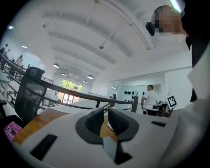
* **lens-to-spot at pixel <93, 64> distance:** 4.54 metres
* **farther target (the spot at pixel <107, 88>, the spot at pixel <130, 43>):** the spot at pixel <107, 88>
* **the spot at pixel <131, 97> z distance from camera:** 3.90 metres
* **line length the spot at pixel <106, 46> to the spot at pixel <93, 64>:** 2.36 metres
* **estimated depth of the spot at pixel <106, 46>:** 2.59 metres
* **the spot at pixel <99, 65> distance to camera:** 4.78 metres
